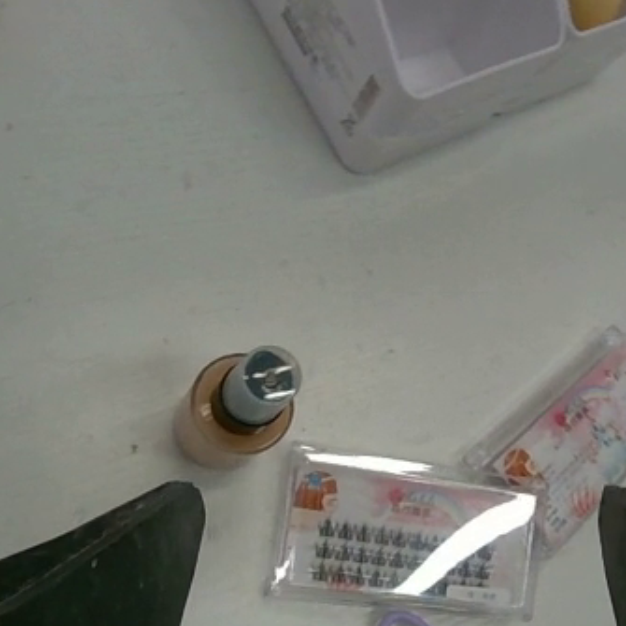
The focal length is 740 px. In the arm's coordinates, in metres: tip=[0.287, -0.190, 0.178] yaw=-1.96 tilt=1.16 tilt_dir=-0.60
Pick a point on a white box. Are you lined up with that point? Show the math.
White box: pixel (348, 32)
Where the gripper would land if lowered straight down: (229, 544)
Error right in the picture ≈ 0.021 m
Error up in the picture ≈ 0.200 m
Picture right, in the arm's axes = (cos(yaw), sin(yaw)) = (cos(-1.96), sin(-1.96)) = (-0.379, -0.925)
Picture up, in the arm's axes = (-sin(yaw), cos(yaw)) = (0.925, -0.379)
Move = error right · picture right + error up · picture up = 0.021 · (-0.379, -0.925) + 0.200 · (0.925, -0.379) = (0.177, -0.095) m
New position = tip + move = (0.287, -0.190) + (0.177, -0.095) = (0.464, -0.285) m
Distance to move = √(0.177² + (-0.095)²) = 0.201 m
Lined up (within 0.02 m)? 0.201 ≥ 0.02, so no
